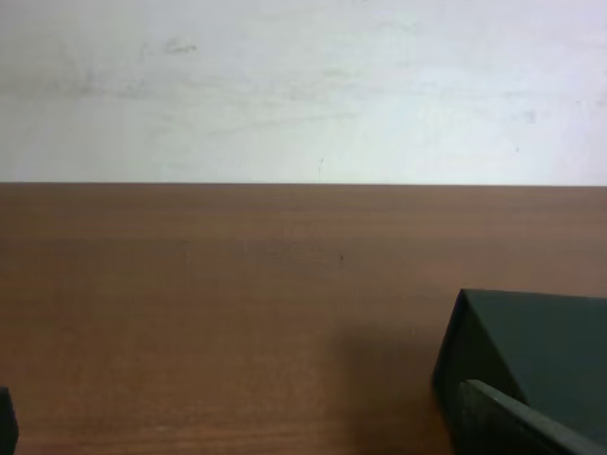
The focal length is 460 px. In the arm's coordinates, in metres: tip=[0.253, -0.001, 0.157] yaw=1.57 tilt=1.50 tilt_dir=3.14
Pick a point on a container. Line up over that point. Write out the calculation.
Container: at (590, 364)
Going straight down, the gripper lands: below the image
Offset right in the image ≈ 0.181 m
Offset up in the image ≈ 0.103 m
Image right, in the arm's axes = (cos(yaw), sin(yaw)) = (cos(1.57), sin(1.57)) = (0.001, 1.000)
Image up, in the arm's axes = (-sin(yaw), cos(yaw)) = (-1.000, 0.001)
Move = offset right × image right + offset up × image up = 0.181 × (0.001, 1.000) + 0.103 × (-1.000, 0.001) = (-0.103, 0.181) m
Goal = tip + move = (0.253, -0.001) + (-0.103, 0.181) = (0.150, 0.180) m
Distance to move = √((-0.103)² + 0.181²) = 0.208 m
Already lined up (within 0.02 m)? 0.208 ≥ 0.02, so no
